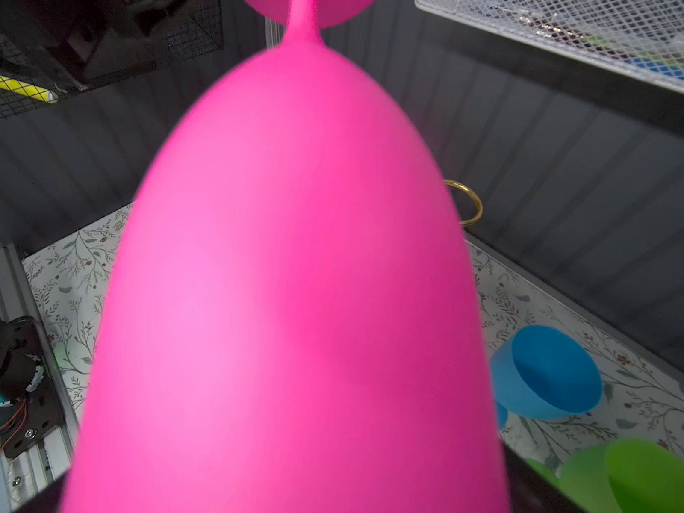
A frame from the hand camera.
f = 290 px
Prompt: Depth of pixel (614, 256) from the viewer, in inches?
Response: From where the picture was taken, pixel (614, 256) is about 20.5 in away.

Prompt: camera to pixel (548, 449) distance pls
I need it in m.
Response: Pixel (548, 449) appears at a camera distance of 0.441 m.

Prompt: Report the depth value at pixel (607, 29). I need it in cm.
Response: Pixel (607, 29) has a depth from the camera of 32.2 cm.

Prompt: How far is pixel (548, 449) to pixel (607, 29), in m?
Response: Measured in 3D, the distance from pixel (548, 449) to pixel (607, 29) is 0.473 m.

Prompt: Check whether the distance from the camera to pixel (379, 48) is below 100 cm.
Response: yes

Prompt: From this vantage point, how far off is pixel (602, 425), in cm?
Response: The distance from the camera to pixel (602, 425) is 46.8 cm.

